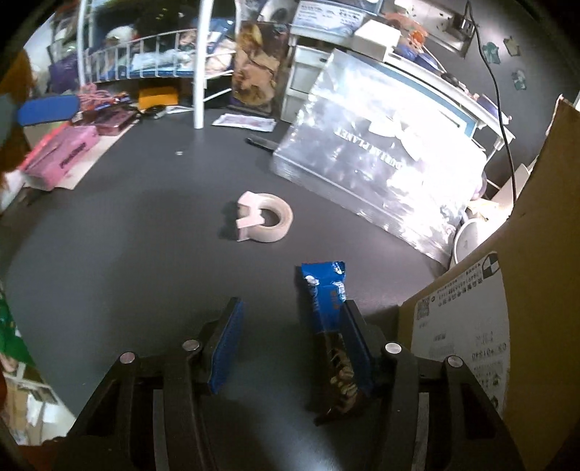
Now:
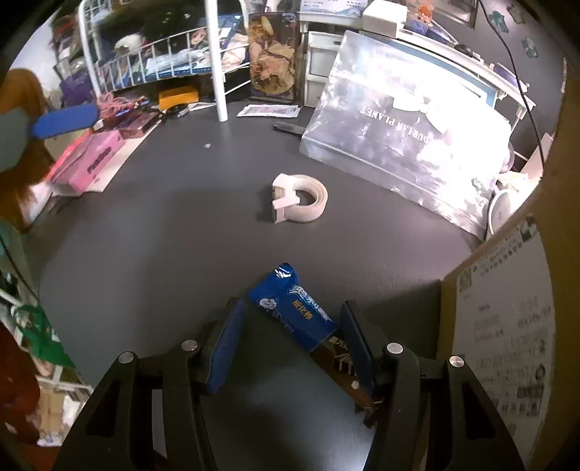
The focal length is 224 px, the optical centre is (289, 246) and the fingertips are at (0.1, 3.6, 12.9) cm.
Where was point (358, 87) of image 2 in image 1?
[336, 107]
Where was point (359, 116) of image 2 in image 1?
[333, 137]
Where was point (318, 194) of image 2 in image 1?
[283, 215]
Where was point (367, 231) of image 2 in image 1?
[329, 254]
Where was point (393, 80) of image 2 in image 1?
[373, 103]
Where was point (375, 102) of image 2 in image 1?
[351, 124]
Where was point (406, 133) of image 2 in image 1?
[378, 158]
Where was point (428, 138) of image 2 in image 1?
[400, 164]
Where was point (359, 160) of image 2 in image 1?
[327, 181]
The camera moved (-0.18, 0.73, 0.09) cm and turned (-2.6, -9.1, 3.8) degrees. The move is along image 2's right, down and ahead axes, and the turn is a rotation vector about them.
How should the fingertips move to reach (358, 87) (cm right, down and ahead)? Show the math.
Match in image 1: (336, 107)
Lens distortion: too large to triangulate
Depth by eye ≈ 18.4 cm
Right of the camera ≈ 7.3 cm
Down from the camera ≈ -16.8 cm
Offset = (right, down, depth) - fingertips = (7.3, -16.8, 18.4) - (0.1, 3.6, 12.9) = (7.2, -20.4, 5.5) cm
Between the fingers? no
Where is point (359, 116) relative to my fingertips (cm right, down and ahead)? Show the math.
Match in image 1: (333, 137)
Lens distortion: too large to triangulate
Depth by eye ≈ 19.3 cm
Right of the camera ≈ 7.2 cm
Down from the camera ≈ -13.3 cm
Offset = (right, down, depth) - fingertips = (7.2, -13.3, 19.3) - (0.1, 3.6, 12.9) = (7.1, -16.9, 6.4) cm
Between the fingers? no
